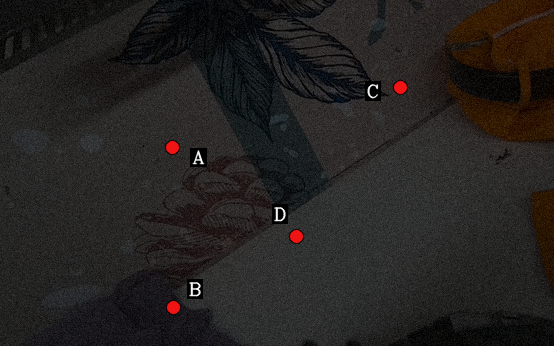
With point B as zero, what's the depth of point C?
3.4 inches
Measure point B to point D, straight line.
6.5 inches
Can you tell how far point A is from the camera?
22.7 inches
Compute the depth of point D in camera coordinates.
22.3 inches
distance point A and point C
13.7 inches
